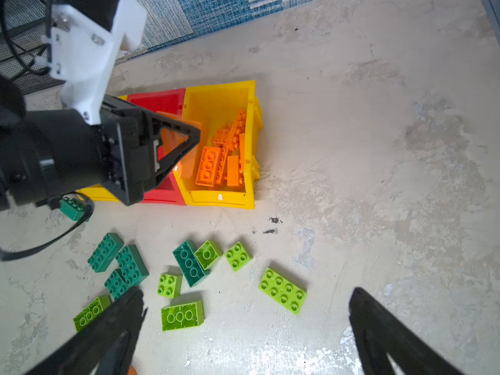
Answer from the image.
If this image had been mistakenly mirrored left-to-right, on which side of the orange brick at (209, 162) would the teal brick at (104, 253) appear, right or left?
right
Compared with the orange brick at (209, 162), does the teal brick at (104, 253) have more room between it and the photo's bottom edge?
no
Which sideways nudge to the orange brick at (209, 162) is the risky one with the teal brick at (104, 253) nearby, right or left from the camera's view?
left
